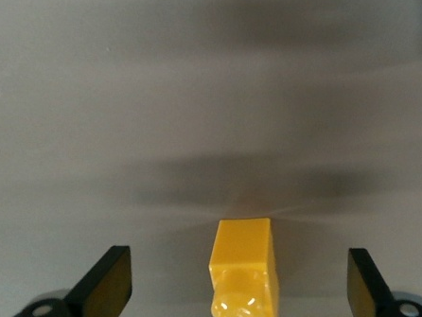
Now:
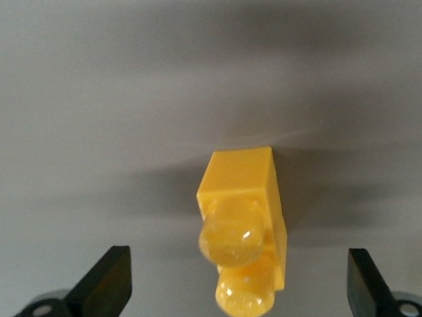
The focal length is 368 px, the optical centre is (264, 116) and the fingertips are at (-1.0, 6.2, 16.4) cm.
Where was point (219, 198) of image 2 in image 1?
[227, 270]
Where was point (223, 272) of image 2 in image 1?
out of view
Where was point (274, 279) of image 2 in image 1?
out of view
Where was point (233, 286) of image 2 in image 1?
out of view
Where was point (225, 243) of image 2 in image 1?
[233, 311]
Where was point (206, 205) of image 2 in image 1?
[216, 276]
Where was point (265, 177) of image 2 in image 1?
[265, 251]
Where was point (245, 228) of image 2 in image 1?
[249, 299]
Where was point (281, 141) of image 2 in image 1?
[278, 214]
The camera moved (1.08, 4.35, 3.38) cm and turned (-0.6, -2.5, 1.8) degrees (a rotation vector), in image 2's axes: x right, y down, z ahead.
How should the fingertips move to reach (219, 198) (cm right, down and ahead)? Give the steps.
In image 1: (227, 270)
Lens distortion: small
Corrected for the turn = (227, 270) rotated by (0.6, 2.5, -1.8) degrees = (248, 266)
Disparity in y = 266 - 198 = 68 px
Pixels from centre = 266 - 116 = 150 px
Depth = (focal length × move down - pixels from centre × move ahead) / disparity = (368 × 4.35 - 150 × 3.38) / 68 = (1600.8 - 507) / 68 = 1093.8 / 68 = 16.1 cm
Right of the camera = (x - centre x) × depth / focal length = (219 - 264) × 16.1 / 368 = -2.0 cm
Down from the camera = (y - centre y) × depth / focal length = (198 - 116) × 16.1 / 368 = 3.6 cm
Offset = (right, down, depth) - fingertips = (-2.0, 3.6, 16.1) - (-1.0, 6.2, 16.4) = (-1.0, -2.6, -0.3) cm
Would the fingertips close on that exact spot? no
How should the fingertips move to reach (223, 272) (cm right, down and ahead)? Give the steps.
In image 1: out of view, so can't triangulate
Depth ≈ 16.0 cm
Right of the camera = (x - centre x) × depth / focal length = (223 - 264) × 16.0 / 368 = -1.8 cm
Down from the camera = (y - centre y) × depth / focal length = (272 - 116) × 16.0 / 368 = 6.8 cm
Offset = (right, down, depth) - fingertips = (-1.8, 6.8, 16.0) - (-1.0, 6.2, 16.4) = (-0.8, 0.6, -0.4) cm
Would the fingertips close on that exact spot? yes
